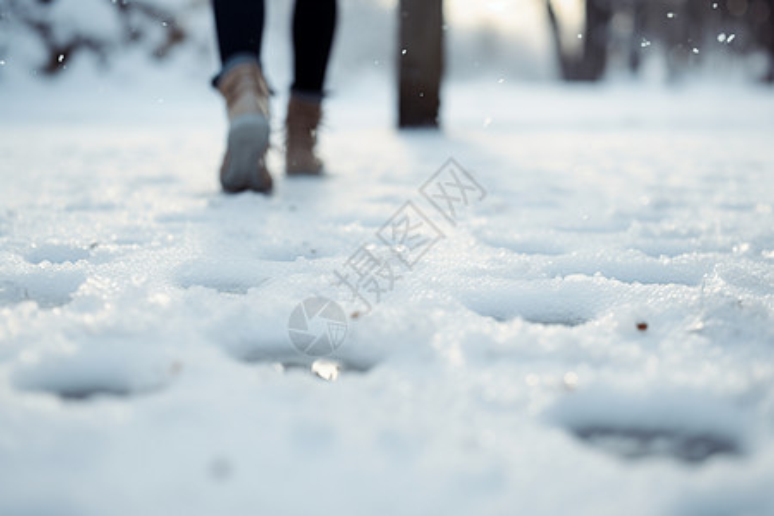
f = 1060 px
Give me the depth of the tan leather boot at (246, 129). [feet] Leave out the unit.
6.8
